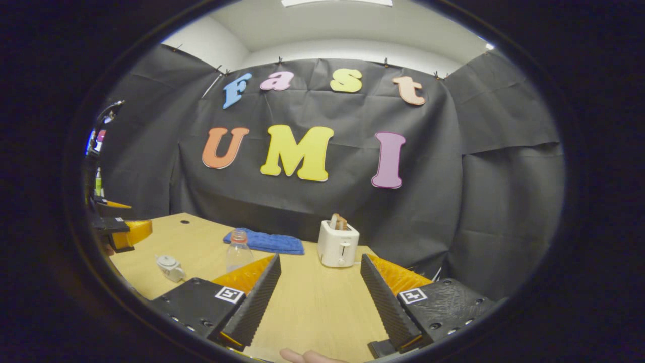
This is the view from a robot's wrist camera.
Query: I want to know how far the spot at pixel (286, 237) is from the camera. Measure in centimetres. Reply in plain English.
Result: Measured from the camera, the spot at pixel (286, 237) is 75.2 cm away.
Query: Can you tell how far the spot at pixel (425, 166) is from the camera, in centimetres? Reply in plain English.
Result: The distance from the camera to the spot at pixel (425, 166) is 67.8 cm.
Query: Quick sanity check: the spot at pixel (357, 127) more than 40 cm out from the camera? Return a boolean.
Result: true
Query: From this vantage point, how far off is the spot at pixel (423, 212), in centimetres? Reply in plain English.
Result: Looking through the camera, the spot at pixel (423, 212) is about 66.1 cm away.
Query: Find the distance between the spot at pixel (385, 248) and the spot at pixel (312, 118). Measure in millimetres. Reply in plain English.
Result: The distance separating the spot at pixel (385, 248) and the spot at pixel (312, 118) is roughly 873 mm.
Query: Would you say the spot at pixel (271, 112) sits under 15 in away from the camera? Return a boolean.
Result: false
